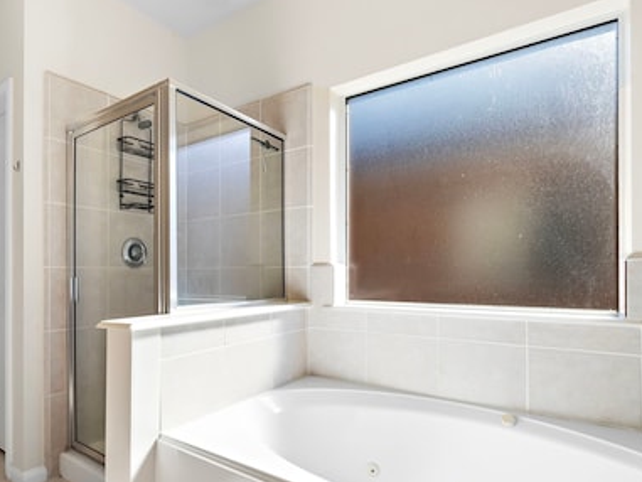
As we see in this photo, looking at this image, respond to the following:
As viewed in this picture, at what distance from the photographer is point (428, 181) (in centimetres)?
200

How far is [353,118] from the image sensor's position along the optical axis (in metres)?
2.22

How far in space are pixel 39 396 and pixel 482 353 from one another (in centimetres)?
200

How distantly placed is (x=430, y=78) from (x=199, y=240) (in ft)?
4.28

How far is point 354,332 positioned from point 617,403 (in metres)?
0.95

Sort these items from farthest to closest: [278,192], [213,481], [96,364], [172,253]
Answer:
[278,192] > [96,364] > [172,253] > [213,481]

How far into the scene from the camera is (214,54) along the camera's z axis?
2.57 metres

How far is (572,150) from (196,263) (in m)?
1.53

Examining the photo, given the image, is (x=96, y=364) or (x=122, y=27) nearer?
(x=96, y=364)

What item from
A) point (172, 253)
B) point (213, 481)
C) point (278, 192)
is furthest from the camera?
point (278, 192)

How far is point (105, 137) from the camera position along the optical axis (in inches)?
72.4

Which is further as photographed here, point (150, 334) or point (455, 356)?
point (455, 356)

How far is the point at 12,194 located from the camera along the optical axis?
71.9 inches

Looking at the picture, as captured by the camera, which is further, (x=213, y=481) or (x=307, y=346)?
(x=307, y=346)

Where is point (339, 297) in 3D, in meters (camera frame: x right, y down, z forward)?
(0.07, 0.29, 2.09)

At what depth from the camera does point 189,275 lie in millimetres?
1600

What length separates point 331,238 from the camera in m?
2.09

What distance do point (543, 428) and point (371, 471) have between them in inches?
24.0

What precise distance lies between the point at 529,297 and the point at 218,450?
1.33 metres

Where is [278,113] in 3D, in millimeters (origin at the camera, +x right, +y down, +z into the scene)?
(-252, -681, 2242)

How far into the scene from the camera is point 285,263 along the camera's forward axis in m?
2.18

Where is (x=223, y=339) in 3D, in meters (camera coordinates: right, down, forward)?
(-0.38, 0.38, 1.49)

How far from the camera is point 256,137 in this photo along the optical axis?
2085mm
